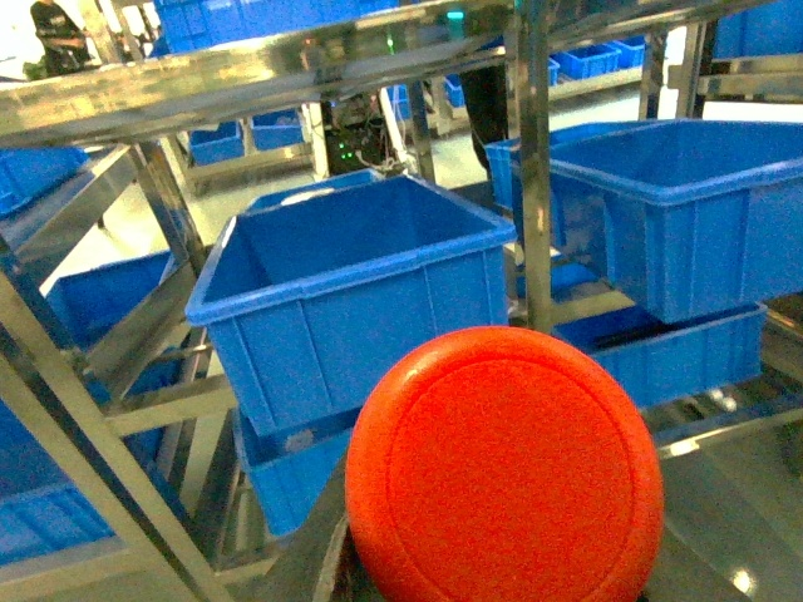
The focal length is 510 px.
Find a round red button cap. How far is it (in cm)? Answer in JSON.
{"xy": [503, 475], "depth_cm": 6.4}
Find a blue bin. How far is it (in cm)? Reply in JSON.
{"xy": [321, 289], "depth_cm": 49.7}
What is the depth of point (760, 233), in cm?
58.0
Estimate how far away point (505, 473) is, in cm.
6.4
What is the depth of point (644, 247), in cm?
61.3
